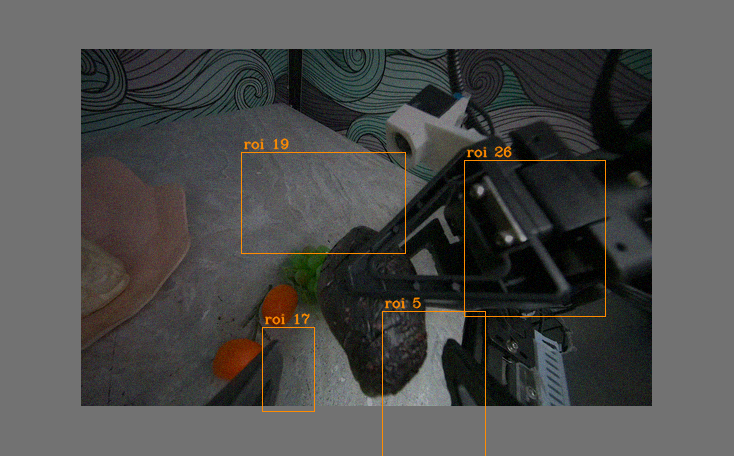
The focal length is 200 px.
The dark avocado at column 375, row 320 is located 2cm from the end effector's fingertips.
